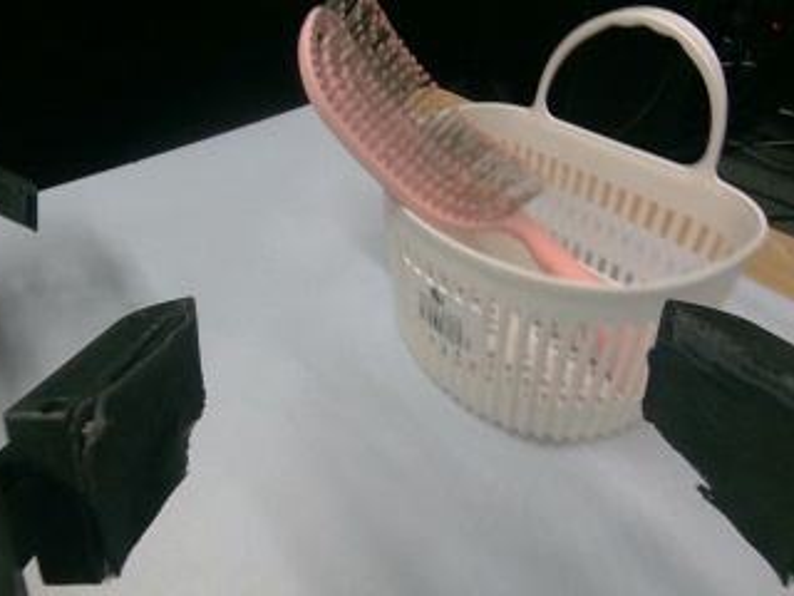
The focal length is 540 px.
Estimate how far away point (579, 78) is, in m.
1.397
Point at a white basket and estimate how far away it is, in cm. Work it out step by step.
Pixel: (522, 336)
Opposite edges: (445, 388), (717, 62)
Apparent size = sqrt((717 - 445)**2 + (388 - 62)**2) = 425 px
True size ~ 17.4 cm
Distance = focal length * true size / apparent size = 540 * 17.4 / 425 = 22.1 cm
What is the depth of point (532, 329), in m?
0.203
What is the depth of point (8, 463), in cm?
6.0
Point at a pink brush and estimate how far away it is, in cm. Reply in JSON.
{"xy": [361, 100], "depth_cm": 22.4}
